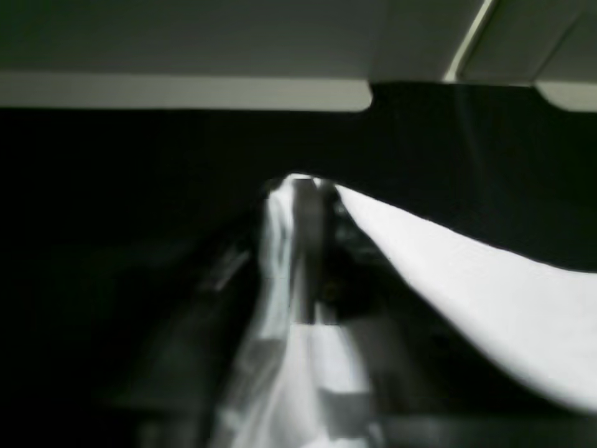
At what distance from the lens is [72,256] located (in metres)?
0.251

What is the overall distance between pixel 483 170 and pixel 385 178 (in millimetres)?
102

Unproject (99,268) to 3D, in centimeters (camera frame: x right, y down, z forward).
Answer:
(-14.7, 3.3, 24.8)

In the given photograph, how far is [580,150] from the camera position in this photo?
36.2 centimetres

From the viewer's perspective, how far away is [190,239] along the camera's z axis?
0.873ft

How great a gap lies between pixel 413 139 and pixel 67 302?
13.30 inches

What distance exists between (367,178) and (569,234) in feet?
0.593

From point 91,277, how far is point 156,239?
0.052m

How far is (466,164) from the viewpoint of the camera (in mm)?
336

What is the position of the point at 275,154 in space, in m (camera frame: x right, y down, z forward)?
(-0.022, -0.067, 0.328)

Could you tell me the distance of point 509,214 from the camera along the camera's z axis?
30.2 cm

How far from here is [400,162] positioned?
332 millimetres

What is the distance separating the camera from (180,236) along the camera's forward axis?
268 mm

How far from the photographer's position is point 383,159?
33.3 centimetres

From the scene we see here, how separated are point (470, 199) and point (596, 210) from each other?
0.397 feet

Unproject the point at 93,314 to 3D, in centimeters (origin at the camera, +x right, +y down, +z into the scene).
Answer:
(-14.0, 6.2, 22.8)

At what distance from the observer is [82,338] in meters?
0.218

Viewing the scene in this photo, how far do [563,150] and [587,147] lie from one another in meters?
0.034
